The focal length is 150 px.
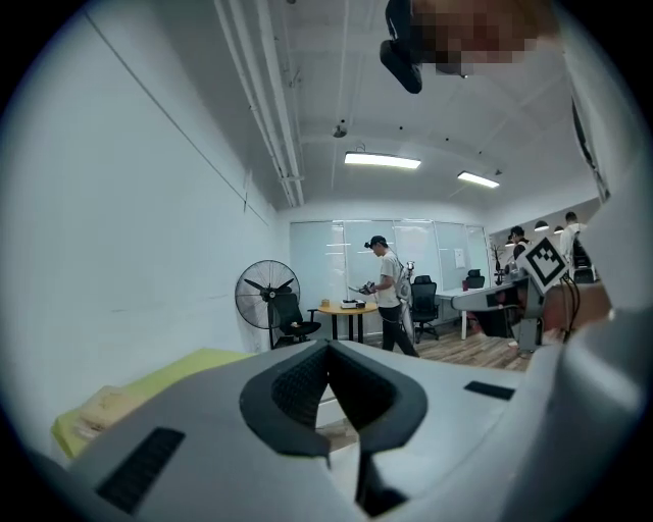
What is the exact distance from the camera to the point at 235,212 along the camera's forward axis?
1474 millimetres

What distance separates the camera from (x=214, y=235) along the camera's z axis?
113.6 cm

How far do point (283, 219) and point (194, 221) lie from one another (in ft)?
7.667

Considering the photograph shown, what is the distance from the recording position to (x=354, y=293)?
3015 mm

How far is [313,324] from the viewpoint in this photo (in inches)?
96.93

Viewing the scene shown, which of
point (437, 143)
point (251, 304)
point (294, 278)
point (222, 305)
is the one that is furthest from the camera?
point (437, 143)

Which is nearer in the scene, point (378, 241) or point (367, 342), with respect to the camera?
point (378, 241)

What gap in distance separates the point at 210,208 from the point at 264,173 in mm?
1784

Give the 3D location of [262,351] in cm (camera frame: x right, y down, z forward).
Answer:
(-88.5, 122.6, 189.3)

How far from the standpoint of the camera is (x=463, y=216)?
10.545 feet

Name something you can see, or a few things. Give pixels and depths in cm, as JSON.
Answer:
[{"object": "standing fan", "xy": [267, 294], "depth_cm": 164.4}]

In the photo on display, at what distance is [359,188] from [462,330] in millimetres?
3479

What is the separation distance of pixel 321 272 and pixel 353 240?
0.937 m

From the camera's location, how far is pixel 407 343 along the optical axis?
5.561ft

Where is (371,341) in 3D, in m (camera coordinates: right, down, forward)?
(0.871, 1.471, 2.678)

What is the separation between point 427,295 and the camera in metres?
2.663

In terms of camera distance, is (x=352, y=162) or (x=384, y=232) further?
(x=384, y=232)

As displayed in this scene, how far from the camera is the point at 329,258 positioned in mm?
3079
